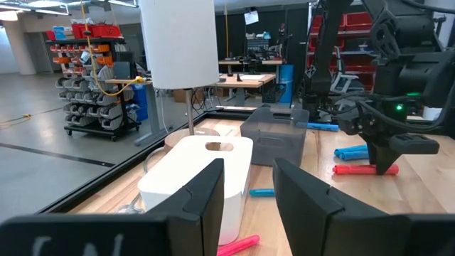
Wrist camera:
> An instruction says 'move ___ from the red marker @ (x=342, y=169) to reach the blue marker @ (x=259, y=192)' in the camera's view. Which word would make it wrong, left or right?
right
> Of two statements, 'the red marker @ (x=342, y=169) is left of the centre' and 'the red marker @ (x=342, y=169) is right of the centre', which is true, the second or the first?
the second
